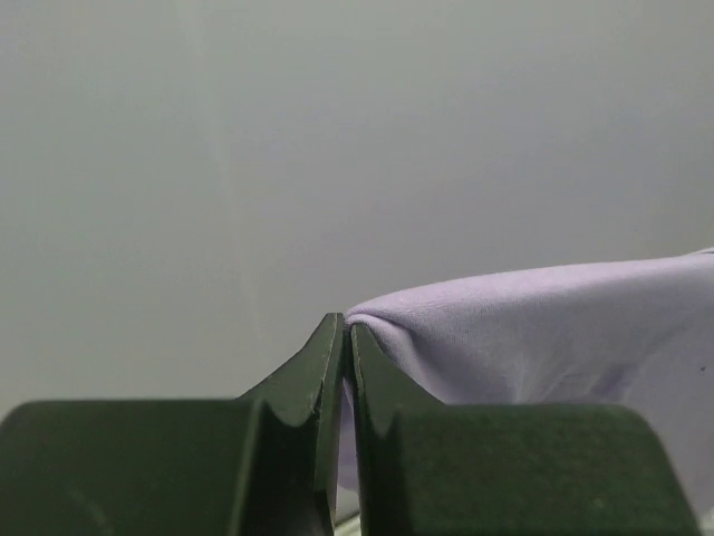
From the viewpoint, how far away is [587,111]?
1.765 ft

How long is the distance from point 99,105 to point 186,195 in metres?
0.090

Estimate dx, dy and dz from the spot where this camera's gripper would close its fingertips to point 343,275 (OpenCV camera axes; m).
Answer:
(-0.004, -0.015, 0.319)

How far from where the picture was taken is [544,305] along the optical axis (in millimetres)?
153

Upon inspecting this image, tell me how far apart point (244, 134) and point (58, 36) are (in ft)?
0.461

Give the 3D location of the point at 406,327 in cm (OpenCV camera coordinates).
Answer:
(1.9, 1.8, 14.2)

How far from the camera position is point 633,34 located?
523 mm

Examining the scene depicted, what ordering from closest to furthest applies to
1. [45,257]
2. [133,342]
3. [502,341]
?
[502,341]
[45,257]
[133,342]

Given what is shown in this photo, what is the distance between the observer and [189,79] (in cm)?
33.7

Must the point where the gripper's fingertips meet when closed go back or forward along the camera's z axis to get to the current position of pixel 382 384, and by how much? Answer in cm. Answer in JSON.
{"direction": "back", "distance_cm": 6.3}

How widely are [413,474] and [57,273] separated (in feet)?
1.286

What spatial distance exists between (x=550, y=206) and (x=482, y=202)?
0.121 m

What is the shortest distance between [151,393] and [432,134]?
38.1 cm

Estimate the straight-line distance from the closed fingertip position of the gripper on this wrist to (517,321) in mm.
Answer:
60

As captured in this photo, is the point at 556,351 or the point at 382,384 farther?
the point at 556,351

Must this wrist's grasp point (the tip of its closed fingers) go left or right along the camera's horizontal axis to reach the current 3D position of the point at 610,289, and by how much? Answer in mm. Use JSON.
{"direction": "right", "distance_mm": 98}

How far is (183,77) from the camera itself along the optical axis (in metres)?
0.335

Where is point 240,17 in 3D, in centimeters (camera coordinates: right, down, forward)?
(-8.4, -19.9, 33.9)

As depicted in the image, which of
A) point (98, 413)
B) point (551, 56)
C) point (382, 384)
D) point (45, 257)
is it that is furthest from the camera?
point (551, 56)

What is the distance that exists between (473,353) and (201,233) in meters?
0.300

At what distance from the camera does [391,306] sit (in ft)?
0.466

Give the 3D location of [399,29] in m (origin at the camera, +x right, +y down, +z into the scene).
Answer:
(0.048, -0.223, 0.400)

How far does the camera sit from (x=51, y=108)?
30.5 cm

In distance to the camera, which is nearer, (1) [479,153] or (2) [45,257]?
(2) [45,257]

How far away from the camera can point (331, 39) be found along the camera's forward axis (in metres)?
0.375

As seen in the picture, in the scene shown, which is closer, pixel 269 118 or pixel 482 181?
pixel 269 118

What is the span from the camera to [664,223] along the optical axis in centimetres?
72.5
